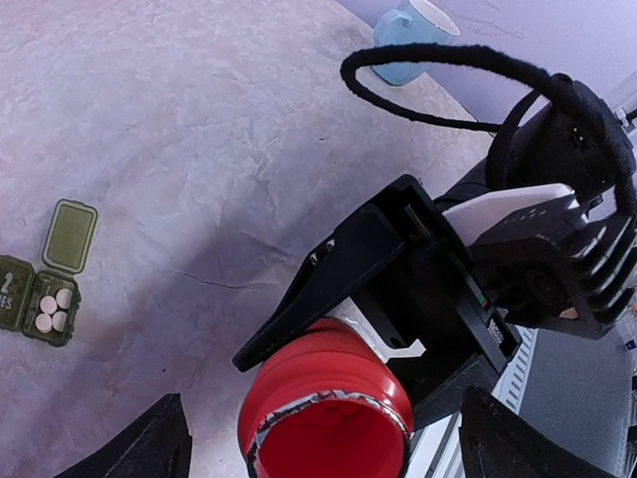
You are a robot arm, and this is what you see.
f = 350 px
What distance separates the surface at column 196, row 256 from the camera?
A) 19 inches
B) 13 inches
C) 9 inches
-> C) 9 inches
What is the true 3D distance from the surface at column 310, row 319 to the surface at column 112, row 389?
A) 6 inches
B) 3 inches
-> A) 6 inches
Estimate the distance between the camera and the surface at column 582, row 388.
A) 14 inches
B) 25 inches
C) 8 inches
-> A) 14 inches
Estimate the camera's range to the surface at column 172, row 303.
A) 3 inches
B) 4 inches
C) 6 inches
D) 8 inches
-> D) 8 inches
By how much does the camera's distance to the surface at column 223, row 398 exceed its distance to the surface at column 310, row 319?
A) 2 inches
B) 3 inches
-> B) 3 inches
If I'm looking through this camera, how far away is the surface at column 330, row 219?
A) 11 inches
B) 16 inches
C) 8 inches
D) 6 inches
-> A) 11 inches
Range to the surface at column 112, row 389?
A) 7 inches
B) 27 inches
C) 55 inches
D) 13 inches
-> A) 7 inches
